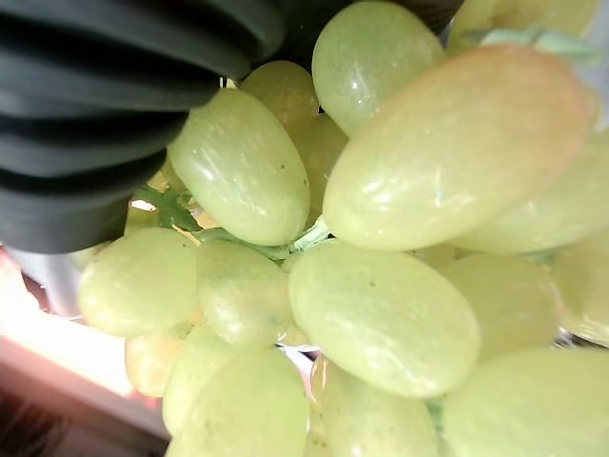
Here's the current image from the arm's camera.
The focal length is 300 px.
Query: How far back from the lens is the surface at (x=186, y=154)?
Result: 2.7 in
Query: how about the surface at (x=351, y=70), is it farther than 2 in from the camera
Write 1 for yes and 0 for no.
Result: 1
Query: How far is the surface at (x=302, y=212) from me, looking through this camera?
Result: 3.0 in
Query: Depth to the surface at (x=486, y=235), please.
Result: 2.7 in
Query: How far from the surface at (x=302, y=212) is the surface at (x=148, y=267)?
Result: 1.6 in
